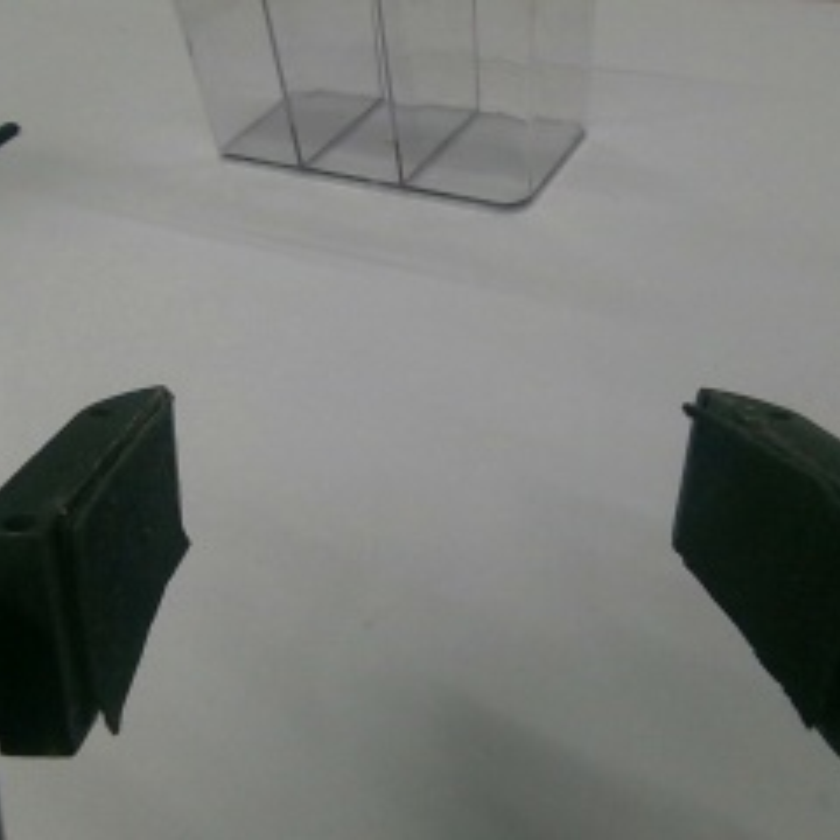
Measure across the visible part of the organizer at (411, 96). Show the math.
Real size ~ 13.1 cm
Opposite edges: (204, 103), (586, 103)
Apparent size = 586 - 204 = 382 px
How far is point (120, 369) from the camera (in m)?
0.21
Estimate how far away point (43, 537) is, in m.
0.07
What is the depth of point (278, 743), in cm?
13.6
